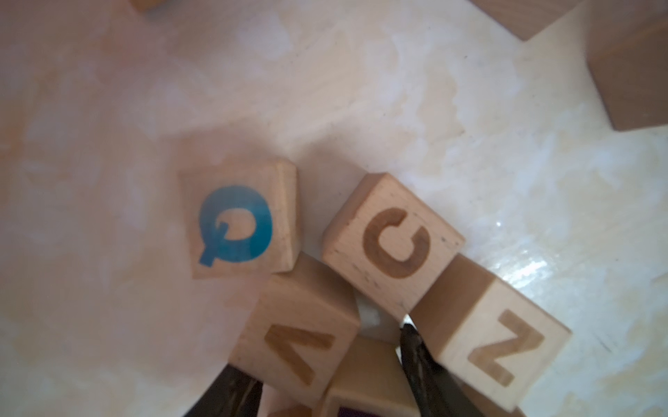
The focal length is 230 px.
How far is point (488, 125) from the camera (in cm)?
9.0
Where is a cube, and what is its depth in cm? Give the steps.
Pixel: (390, 245)
Edges: (353, 285), (421, 202)
Apparent size = √((421 - 353)² + (285 - 202)²) = 107 px
Physical size ≈ 2.9 cm
Depth = focal length × physical size / apparent size = 230 × 2.9 / 107 = 6.2 cm
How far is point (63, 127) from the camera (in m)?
0.092
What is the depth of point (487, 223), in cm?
9.4
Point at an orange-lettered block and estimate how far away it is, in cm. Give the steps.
Pixel: (302, 325)
Edges: (257, 303), (345, 351)
Apparent size = √((345 - 257)² + (351 - 303)²) = 100 px
Physical size ≈ 2.9 cm
Depth = focal length × physical size / apparent size = 230 × 2.9 / 100 = 6.7 cm
